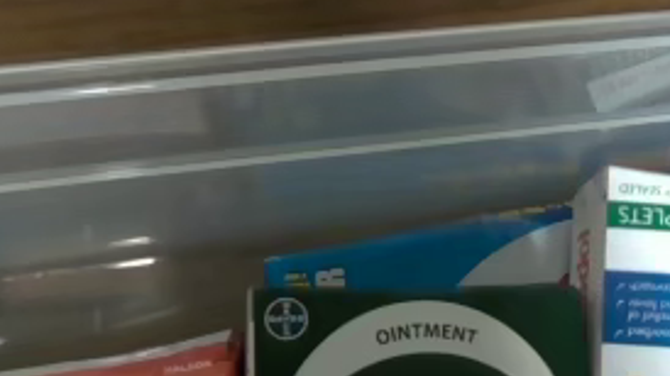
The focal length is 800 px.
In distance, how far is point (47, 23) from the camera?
0.214 m

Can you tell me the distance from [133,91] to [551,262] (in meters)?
0.096

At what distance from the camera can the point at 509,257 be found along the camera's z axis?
169mm

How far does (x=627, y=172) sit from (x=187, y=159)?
84 millimetres

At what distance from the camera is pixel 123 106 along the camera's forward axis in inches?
4.60

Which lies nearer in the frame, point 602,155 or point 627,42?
point 627,42

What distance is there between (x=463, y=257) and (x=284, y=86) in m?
0.070

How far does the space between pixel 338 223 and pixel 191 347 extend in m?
0.048

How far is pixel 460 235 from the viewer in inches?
6.75

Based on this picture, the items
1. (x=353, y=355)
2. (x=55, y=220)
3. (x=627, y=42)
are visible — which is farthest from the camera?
(x=55, y=220)

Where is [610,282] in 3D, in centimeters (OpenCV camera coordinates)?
(5.3, 1.8, 14.7)

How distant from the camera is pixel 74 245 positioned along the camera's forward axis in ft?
0.611

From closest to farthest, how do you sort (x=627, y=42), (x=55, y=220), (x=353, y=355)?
(x=627, y=42), (x=353, y=355), (x=55, y=220)

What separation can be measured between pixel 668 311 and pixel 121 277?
0.128 m

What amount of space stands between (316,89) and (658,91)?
0.063 m

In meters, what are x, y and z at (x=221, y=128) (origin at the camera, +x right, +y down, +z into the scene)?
(-0.017, -0.009, 0.130)

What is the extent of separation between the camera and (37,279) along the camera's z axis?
199 mm

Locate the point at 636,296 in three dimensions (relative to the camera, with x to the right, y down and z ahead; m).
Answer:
(0.058, 0.021, 0.146)

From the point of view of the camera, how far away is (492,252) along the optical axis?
169mm

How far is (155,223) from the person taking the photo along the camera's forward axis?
17.7 centimetres

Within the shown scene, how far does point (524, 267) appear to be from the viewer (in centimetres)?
16.8

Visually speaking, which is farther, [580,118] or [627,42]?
[580,118]

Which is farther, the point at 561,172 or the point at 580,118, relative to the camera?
the point at 561,172
